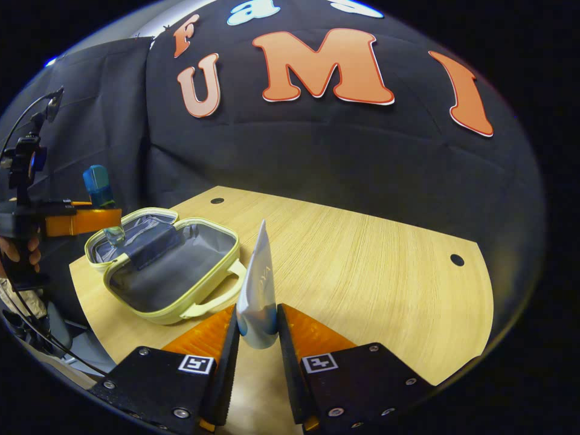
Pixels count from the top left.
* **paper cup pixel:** no paper cup in this image
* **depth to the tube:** 11.4 cm
